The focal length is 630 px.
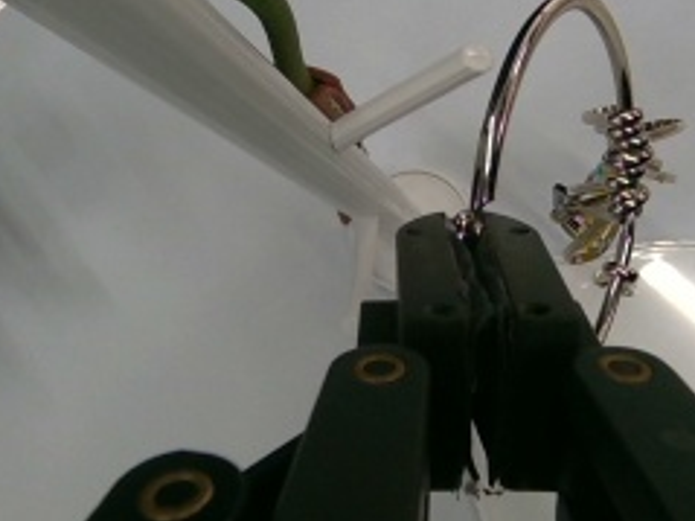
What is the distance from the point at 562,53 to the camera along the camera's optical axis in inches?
11.29

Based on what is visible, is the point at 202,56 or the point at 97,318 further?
the point at 97,318

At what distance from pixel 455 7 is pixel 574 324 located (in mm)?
271

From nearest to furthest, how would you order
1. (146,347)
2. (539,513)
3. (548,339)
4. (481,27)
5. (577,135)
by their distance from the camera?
1. (548,339)
2. (539,513)
3. (577,135)
4. (481,27)
5. (146,347)

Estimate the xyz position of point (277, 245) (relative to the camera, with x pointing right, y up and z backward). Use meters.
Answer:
(-0.034, 0.008, -0.324)

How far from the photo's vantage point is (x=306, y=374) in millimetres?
310

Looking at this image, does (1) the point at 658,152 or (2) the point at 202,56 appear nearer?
(2) the point at 202,56

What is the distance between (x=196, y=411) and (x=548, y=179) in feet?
0.676

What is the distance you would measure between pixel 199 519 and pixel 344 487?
1.2cm

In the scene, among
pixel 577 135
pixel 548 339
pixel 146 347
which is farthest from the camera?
pixel 146 347

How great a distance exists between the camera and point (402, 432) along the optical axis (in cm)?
6.2

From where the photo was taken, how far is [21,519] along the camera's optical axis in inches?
13.97

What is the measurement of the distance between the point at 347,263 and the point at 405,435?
0.816 ft

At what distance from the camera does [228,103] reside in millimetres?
124

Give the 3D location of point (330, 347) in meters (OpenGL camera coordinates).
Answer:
(-0.007, -0.041, -0.307)

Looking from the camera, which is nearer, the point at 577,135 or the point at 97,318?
the point at 577,135

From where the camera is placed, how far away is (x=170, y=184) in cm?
35.2

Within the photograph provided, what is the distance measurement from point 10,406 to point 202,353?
0.397 ft

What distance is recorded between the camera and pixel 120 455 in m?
0.339

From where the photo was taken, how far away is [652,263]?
25.5 cm

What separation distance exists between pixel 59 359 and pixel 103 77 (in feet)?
0.531

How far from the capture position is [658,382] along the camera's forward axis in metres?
0.067

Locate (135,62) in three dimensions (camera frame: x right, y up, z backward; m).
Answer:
(-0.033, 0.032, -0.103)
